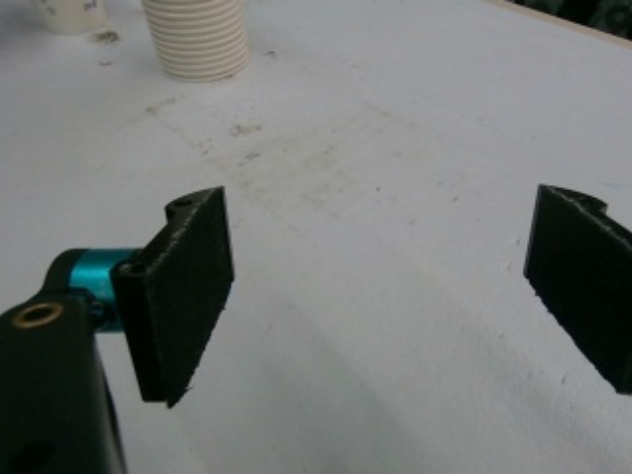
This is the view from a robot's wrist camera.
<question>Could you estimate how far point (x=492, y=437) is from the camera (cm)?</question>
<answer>15.3 centimeters</answer>
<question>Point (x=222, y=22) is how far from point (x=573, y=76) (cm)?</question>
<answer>27.9 centimeters</answer>
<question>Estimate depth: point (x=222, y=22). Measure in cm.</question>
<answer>32.0 centimeters</answer>
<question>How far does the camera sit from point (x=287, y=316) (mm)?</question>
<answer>193 millimeters</answer>
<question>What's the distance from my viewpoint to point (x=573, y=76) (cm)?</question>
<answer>33.2 centimeters</answer>
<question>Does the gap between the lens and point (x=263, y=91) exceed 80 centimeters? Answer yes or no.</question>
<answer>no</answer>
